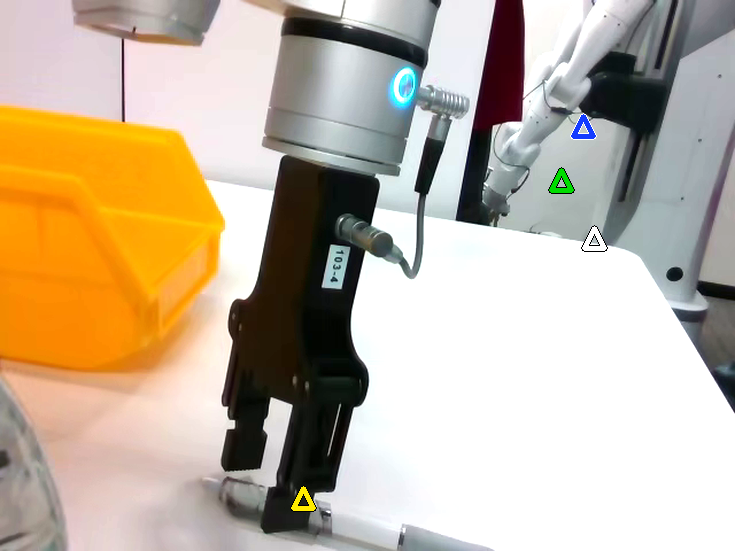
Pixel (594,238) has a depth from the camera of 2.10 m.
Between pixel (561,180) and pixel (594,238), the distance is 0.39 m.
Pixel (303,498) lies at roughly 0.28 m from the camera.
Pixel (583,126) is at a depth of 2.35 m.
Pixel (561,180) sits 2.42 m from the camera.
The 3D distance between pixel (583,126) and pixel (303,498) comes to 2.28 m.
